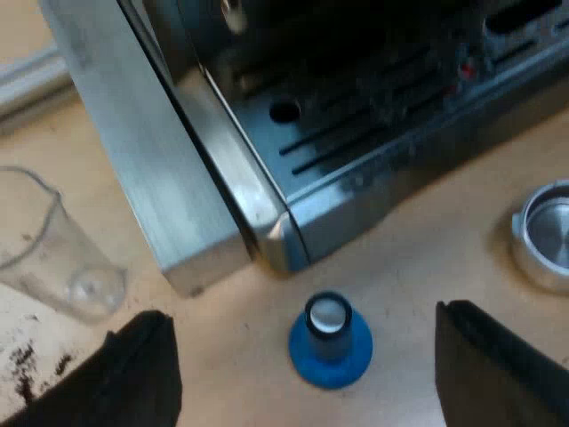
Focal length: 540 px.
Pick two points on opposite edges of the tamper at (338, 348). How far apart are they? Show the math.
Physical span ≈ 4.7 cm
Edges: (296, 320), (366, 367)
Span in the image = √((366 − 296)² + (367 − 320)²) = 84 px
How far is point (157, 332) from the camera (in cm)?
10.4
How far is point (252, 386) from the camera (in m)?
0.305
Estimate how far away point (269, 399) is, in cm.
30.2
